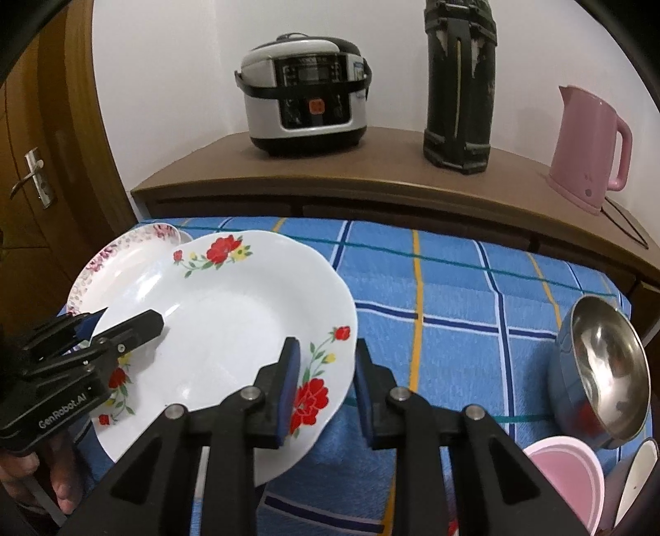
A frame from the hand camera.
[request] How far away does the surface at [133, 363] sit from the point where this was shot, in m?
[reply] About 0.126 metres.
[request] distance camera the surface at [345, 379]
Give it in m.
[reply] About 0.099 metres.
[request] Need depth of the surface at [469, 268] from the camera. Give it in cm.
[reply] About 22.6 centimetres.
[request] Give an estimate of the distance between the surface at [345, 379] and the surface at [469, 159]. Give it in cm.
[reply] About 35.6 centimetres.
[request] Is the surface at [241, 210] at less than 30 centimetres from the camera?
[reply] No.
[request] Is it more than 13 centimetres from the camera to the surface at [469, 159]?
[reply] Yes.
